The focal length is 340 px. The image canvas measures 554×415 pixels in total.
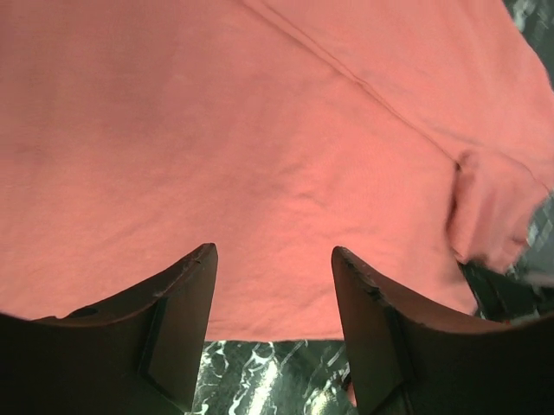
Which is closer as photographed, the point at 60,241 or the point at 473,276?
the point at 60,241

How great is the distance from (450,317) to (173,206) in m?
0.181

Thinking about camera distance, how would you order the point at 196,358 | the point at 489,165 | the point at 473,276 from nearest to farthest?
the point at 196,358 → the point at 489,165 → the point at 473,276

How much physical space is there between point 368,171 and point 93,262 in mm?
224

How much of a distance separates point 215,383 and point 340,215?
0.608 feet

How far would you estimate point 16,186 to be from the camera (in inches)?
6.71

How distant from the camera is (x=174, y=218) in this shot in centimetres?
22.1

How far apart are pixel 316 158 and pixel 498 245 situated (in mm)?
378

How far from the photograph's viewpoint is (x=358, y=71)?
9.93 inches

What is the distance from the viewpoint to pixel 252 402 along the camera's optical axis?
1.088 ft

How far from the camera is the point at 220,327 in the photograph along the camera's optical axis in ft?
0.900

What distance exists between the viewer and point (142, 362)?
2.76 inches

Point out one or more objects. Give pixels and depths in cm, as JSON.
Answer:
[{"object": "shirt", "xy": [260, 130], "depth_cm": 23.0}]

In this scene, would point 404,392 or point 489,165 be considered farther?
point 489,165

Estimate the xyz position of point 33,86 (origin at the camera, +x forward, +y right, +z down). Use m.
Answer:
(0.161, -0.118, -0.060)

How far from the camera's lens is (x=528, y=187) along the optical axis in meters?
0.463

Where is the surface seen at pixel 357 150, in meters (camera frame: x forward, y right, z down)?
(0.283, 0.067, -0.050)

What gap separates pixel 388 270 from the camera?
368mm
